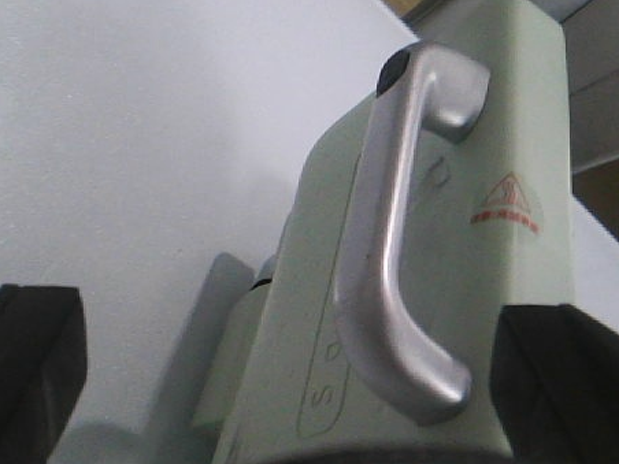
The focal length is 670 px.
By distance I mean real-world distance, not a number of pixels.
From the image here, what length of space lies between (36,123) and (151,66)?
0.099 m

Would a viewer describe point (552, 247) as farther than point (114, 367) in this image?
No

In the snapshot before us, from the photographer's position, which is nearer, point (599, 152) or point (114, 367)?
point (114, 367)

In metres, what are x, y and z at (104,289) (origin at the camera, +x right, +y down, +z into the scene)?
(-0.113, 0.032, 0.376)

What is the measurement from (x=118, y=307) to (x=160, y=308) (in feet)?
0.089

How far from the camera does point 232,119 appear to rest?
1.588 ft

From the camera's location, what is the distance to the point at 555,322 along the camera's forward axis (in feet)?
0.327

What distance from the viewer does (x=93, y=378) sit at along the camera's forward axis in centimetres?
35.6

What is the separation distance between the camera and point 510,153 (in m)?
0.239

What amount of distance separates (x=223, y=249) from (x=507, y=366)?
1.151ft

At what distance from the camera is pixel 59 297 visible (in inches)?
4.01

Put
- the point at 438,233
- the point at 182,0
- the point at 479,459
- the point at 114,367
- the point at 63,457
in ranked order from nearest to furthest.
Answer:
the point at 479,459, the point at 438,233, the point at 63,457, the point at 114,367, the point at 182,0

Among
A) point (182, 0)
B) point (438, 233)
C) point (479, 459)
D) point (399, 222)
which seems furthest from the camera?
point (182, 0)

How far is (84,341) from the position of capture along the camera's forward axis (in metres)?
0.106

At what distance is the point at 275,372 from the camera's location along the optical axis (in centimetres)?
27.2

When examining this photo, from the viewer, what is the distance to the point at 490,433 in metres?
0.178

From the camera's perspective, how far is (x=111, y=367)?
36.5 centimetres

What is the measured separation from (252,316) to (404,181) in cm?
19.0

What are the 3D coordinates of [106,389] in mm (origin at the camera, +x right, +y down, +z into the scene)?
(-107, 82, 359)

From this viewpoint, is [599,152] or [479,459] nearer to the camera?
[479,459]

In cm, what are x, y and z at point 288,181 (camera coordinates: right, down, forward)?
(-1.6, -3.8, 50.5)

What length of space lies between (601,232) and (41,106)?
745 millimetres

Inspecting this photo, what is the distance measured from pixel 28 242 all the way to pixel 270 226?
17.4cm
